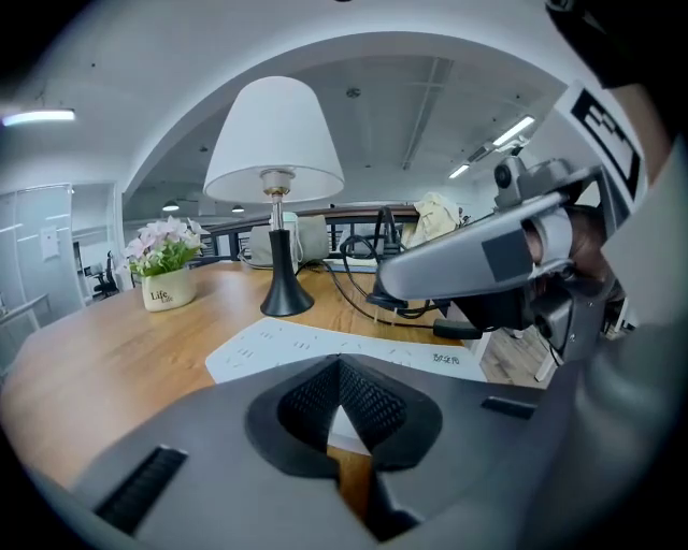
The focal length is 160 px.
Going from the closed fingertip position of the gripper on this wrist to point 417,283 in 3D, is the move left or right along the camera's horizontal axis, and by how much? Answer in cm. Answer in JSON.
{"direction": "right", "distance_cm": 3.1}

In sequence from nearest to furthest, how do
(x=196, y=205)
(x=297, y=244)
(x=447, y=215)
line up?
(x=297, y=244) → (x=447, y=215) → (x=196, y=205)

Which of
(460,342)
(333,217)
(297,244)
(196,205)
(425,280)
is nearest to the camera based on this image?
(425,280)

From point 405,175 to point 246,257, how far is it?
17.463ft

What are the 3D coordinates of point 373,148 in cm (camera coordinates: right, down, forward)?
(80.0, -320.6, 343.3)

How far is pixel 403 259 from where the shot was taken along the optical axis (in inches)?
3.14

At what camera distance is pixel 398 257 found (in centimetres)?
8.3

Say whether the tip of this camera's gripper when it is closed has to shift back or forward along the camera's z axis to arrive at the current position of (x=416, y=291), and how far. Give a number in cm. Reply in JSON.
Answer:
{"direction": "back", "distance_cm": 3.1}

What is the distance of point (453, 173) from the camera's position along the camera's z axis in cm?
393.4

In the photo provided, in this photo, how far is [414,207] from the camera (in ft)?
2.16

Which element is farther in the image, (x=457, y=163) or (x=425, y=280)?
(x=457, y=163)

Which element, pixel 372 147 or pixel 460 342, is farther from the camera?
pixel 372 147

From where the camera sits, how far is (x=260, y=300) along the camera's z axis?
0.31 metres

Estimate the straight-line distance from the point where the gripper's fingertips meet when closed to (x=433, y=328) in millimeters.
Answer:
137

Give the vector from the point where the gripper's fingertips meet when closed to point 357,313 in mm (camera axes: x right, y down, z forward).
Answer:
(17, 6, 143)

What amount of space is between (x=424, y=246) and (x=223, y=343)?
0.788 ft

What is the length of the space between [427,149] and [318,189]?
4.94 m

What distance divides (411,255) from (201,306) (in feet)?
1.27

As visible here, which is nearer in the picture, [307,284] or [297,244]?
[307,284]

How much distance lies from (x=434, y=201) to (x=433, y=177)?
522.2 centimetres

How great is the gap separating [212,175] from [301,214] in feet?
2.17

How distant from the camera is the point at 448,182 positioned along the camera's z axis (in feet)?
13.89

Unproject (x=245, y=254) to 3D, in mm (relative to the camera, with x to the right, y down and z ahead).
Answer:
(-426, -96, 655)

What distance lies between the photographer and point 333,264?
0.58 metres

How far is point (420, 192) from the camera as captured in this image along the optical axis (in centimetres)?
463.3

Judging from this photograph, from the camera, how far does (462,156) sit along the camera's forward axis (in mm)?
3250

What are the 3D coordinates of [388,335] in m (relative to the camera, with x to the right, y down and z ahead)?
(0.059, 0.075, 0.192)
